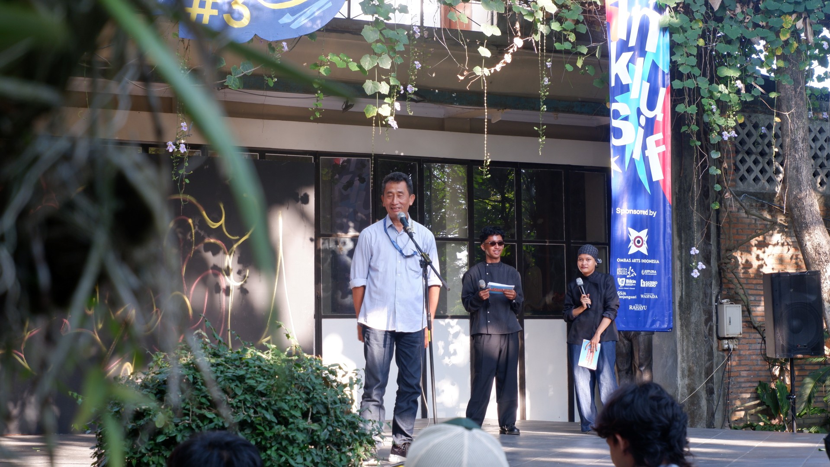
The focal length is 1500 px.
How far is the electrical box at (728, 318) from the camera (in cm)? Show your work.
Edges: (729, 303), (729, 338)
Actual span ≈ 37.9 cm
Apparent span = 338 - 303 = 35 px
Distance from the camera = focal length × actual span / apparent span = 1500 × 37.9 / 35 = 1624.3 cm
